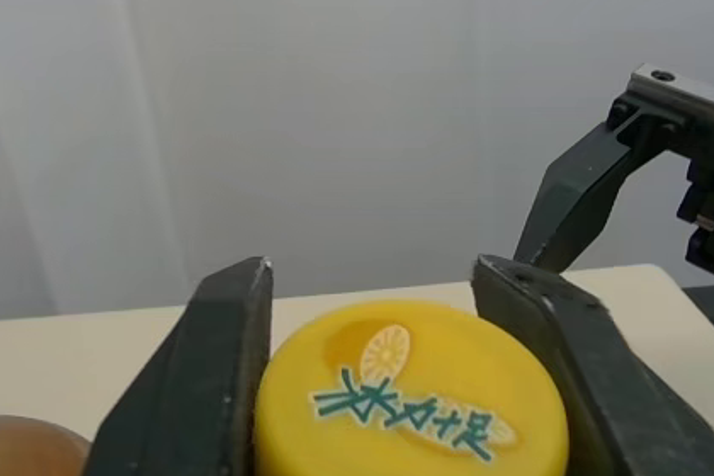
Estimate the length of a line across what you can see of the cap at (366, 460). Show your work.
Physical span: about 2.9 cm
Edges: (255, 460), (565, 460)
Apparent span = 565 - 255 = 310 px
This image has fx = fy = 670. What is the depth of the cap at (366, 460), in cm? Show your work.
Distance from the camera = focal length * physical span / apparent span = 670 * 2.9 / 310 = 6.3 cm
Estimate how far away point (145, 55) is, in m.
0.803
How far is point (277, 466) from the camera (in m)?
0.062
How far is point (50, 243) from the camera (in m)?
0.851
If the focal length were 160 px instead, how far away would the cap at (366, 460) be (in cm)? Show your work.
Distance from the camera = focal length * physical span / apparent span = 160 * 2.9 / 310 = 1.5 cm
